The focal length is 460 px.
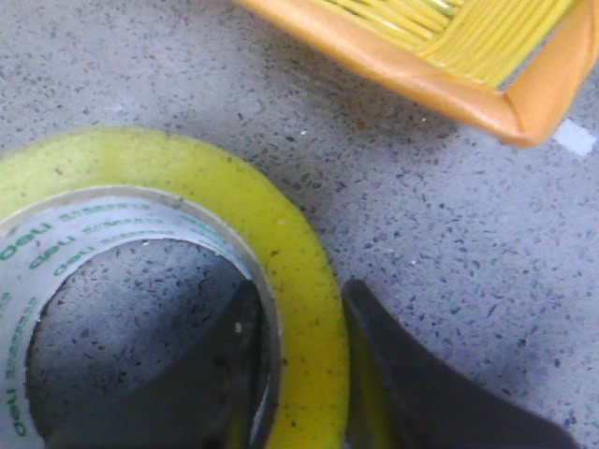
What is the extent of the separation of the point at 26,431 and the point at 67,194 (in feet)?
0.247

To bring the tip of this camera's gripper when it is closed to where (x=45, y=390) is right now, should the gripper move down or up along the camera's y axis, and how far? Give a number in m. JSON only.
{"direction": "down", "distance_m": 0.023}

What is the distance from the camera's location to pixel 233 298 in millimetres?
99

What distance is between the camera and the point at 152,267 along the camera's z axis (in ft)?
0.504

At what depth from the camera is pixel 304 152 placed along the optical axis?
16.7 cm

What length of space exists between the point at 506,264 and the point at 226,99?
115mm

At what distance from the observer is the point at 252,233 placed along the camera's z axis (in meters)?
0.105

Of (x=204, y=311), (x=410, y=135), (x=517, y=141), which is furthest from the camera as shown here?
(x=410, y=135)

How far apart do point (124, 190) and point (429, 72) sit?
0.075m

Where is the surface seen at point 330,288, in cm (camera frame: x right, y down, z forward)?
(0.7, 1.9, 10.3)

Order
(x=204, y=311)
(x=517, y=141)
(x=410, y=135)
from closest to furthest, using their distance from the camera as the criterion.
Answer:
(x=517, y=141) → (x=204, y=311) → (x=410, y=135)

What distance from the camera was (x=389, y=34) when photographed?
17.0cm

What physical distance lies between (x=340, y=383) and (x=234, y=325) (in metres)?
0.027

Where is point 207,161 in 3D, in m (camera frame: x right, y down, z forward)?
(-0.022, -0.011, 0.110)

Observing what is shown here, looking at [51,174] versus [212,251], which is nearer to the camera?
[51,174]

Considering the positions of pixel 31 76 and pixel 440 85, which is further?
pixel 31 76

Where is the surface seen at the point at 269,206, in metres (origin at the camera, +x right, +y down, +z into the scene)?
(-0.007, 0.000, 0.108)

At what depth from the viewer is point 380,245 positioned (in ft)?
0.519

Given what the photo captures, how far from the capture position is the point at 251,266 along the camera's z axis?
0.338ft

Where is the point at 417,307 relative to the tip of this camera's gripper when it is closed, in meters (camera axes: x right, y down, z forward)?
(0.039, 0.000, 0.036)

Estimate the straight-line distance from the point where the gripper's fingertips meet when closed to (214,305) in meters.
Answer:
0.044

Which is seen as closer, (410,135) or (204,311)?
(204,311)

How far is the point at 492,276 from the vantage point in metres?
0.156

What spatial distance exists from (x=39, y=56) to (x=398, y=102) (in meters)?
0.136

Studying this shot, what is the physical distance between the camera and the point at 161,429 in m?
0.051

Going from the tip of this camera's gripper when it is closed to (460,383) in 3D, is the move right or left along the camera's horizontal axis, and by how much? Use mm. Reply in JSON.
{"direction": "right", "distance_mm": 25}

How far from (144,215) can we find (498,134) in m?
0.089
